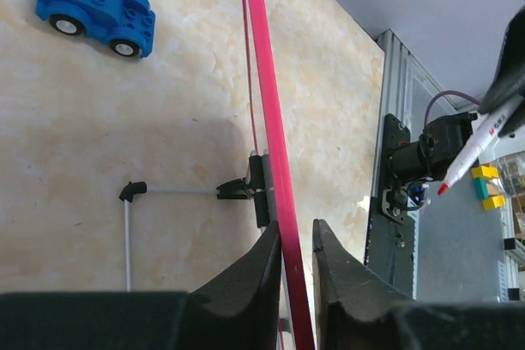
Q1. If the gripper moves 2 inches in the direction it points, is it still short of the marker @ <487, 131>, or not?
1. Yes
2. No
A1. 1. Yes

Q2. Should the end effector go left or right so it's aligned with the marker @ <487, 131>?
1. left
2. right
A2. 2. right

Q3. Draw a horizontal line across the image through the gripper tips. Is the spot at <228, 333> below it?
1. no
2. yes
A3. 2. yes

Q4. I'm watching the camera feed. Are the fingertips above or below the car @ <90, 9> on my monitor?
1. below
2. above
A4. 1. below

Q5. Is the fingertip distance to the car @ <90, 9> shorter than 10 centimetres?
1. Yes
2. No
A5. 2. No

